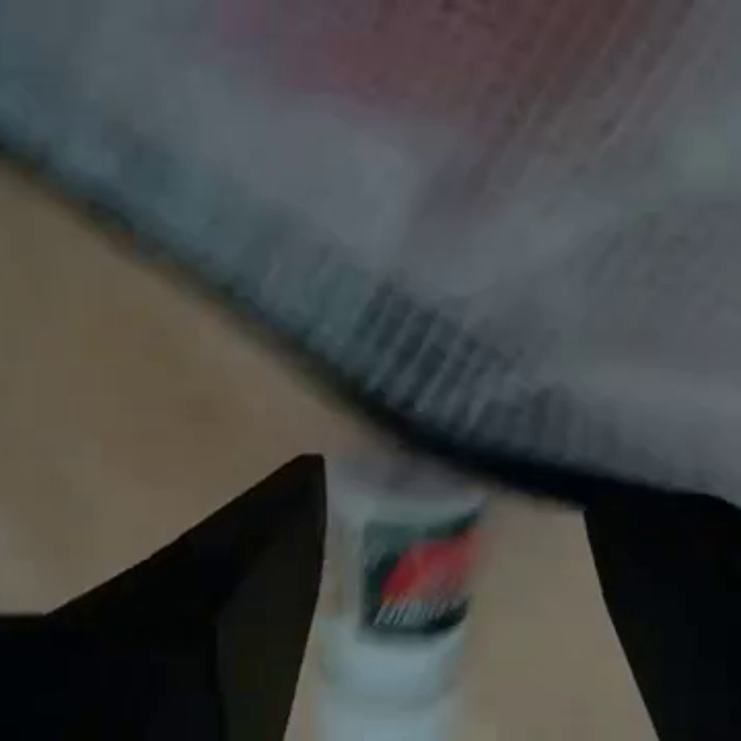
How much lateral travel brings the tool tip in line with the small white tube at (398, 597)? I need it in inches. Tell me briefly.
0.5in left, roughly.
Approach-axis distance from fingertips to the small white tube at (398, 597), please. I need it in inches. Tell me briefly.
I'd say 0.9in.
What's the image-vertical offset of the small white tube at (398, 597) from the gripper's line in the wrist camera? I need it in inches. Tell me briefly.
Should be 1.6in down.
